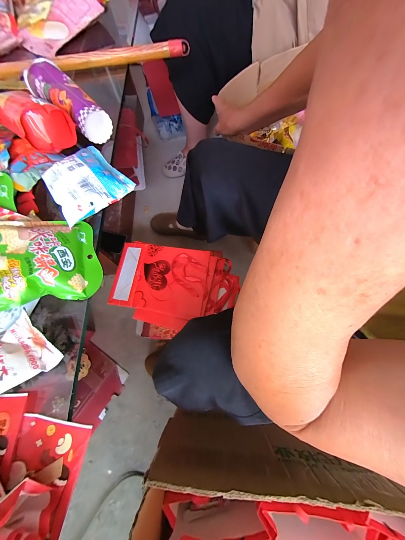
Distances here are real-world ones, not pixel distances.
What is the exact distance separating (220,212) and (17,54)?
66.5cm

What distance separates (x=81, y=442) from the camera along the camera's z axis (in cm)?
23.1

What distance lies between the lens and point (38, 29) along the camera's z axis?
50.5cm

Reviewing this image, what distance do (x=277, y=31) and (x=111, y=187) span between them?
2.250ft

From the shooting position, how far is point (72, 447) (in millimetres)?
229

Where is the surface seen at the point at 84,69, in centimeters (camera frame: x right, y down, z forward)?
(-27.7, -47.0, 46.8)

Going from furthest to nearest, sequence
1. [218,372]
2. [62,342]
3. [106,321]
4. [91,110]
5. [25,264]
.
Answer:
[106,321] → [62,342] → [91,110] → [25,264] → [218,372]

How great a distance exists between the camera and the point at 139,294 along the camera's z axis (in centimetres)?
54.9

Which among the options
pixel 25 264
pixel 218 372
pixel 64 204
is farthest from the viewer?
pixel 64 204

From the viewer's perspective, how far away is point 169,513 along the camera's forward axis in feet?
1.19

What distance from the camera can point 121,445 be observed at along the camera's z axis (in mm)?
620

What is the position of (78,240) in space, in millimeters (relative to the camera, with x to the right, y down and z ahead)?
(-192, -46, 309)

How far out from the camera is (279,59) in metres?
0.55

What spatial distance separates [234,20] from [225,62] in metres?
0.09

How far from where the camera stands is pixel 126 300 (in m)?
0.54

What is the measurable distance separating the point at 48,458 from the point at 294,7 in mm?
1049

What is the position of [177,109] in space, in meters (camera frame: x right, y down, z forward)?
(-0.109, -0.696, 0.865)

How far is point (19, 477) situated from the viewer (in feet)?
0.71

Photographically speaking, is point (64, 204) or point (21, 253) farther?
point (64, 204)

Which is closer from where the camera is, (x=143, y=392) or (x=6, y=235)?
(x=6, y=235)

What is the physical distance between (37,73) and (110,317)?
2.132ft

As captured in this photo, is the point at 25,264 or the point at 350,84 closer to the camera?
the point at 350,84

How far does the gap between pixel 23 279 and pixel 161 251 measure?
361 millimetres
